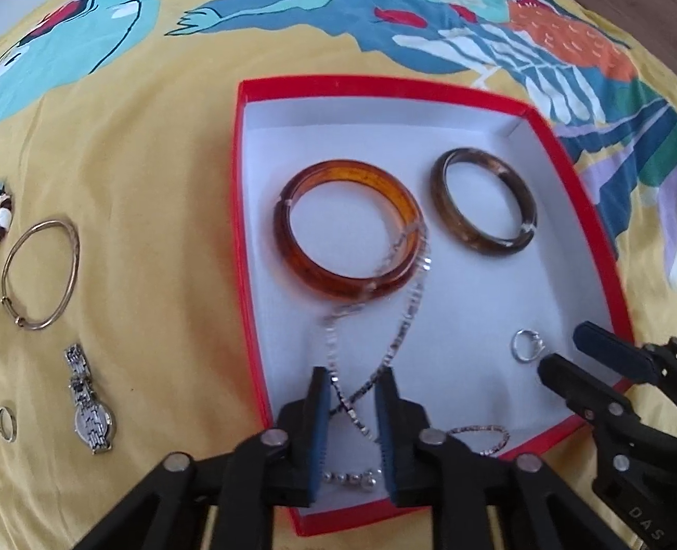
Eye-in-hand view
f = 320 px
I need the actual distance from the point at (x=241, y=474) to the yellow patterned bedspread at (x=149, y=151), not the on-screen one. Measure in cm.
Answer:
It comes to 17.9 cm.
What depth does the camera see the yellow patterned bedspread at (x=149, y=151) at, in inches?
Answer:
Looks like 6.2 in.
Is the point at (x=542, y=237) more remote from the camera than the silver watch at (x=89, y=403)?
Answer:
yes
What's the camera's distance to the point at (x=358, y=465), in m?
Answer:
Roughly 0.121 m from the viewpoint.
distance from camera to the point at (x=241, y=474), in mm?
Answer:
Looks like 62 mm.
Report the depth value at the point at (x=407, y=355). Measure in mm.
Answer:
The point at (x=407, y=355) sits about 142 mm away.
